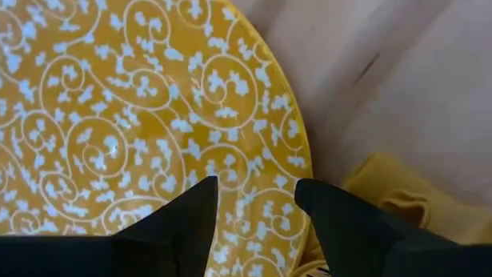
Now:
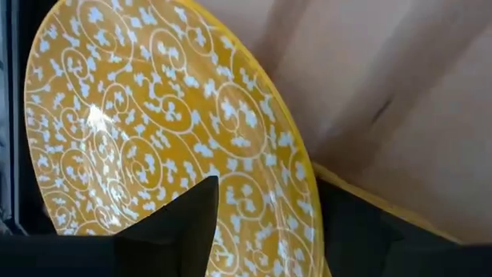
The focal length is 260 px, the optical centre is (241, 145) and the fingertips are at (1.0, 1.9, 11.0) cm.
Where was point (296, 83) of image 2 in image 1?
[281, 49]
